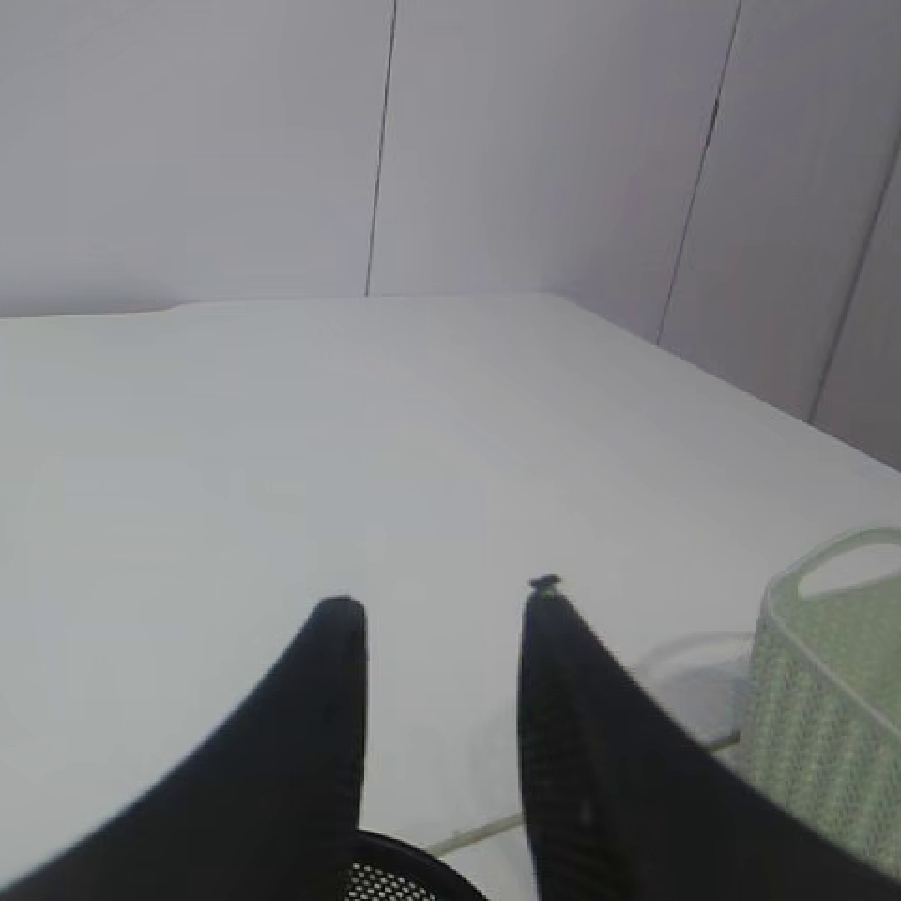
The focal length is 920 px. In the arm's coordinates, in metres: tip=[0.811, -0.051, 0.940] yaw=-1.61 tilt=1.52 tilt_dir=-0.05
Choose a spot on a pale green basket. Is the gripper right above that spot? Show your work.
Pale green basket: at (877, 714)
Spot straight below the gripper: below the image
Offset right in the image ≈ 0.146 m
Offset up in the image ≈ 0.120 m
Image right, in the arm's axes = (cos(yaw), sin(yaw)) = (cos(-1.61), sin(-1.61)) = (-0.039, -0.999)
Image up, in the arm's axes = (-sin(yaw), cos(yaw)) = (0.999, -0.039)
Move = offset right × image right + offset up × image up = 0.146 × (-0.039, -0.999) + 0.120 × (0.999, -0.039) = (0.114, -0.151) m
New position = tip + move = (0.811, -0.051) + (0.114, -0.151) = (0.925, -0.202) m
Length of the move = √(0.114² + (-0.151)²) = 0.189 m
Lined up (within 0.02 m)? 0.189 ≥ 0.02, so no
